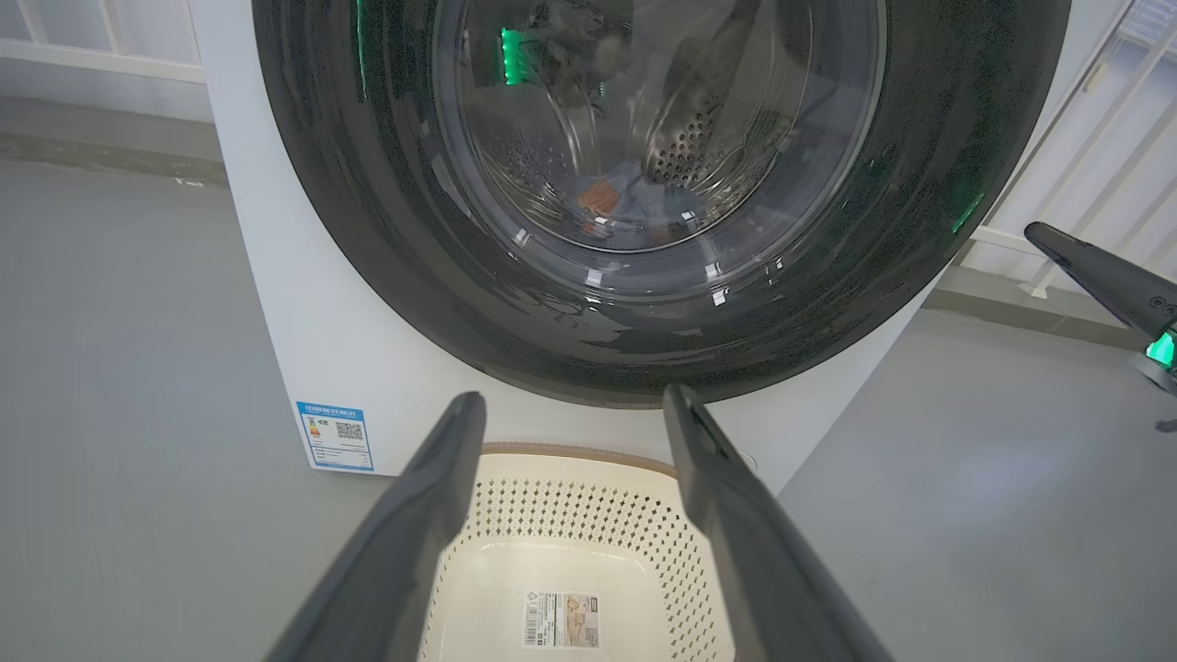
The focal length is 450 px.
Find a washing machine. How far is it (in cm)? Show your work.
Pixel: (475, 245)
Opposite edges: (246, 246), (960, 246)
Span in pixels = 960 − 246 = 714 px
Real span ≈ 54.1 cm
Distance = focal length × real span ÷ span in pixels = 450 × 54.1 ÷ 714 = 34.1 cm
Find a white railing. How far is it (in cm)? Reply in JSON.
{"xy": [112, 62], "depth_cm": 84.4}
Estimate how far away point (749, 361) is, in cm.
38.2
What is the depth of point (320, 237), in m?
0.346
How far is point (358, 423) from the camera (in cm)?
46.7
